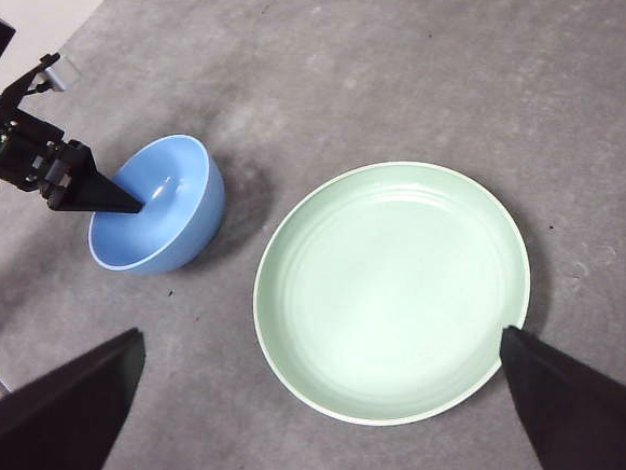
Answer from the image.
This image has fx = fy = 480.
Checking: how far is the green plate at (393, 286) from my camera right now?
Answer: 0.366 meters
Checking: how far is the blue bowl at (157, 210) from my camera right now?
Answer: 0.487 meters
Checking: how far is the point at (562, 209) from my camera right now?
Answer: 0.351 meters
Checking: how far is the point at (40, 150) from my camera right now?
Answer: 0.406 meters
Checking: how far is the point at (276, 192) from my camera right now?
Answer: 0.459 meters
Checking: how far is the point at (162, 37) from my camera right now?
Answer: 0.670 meters
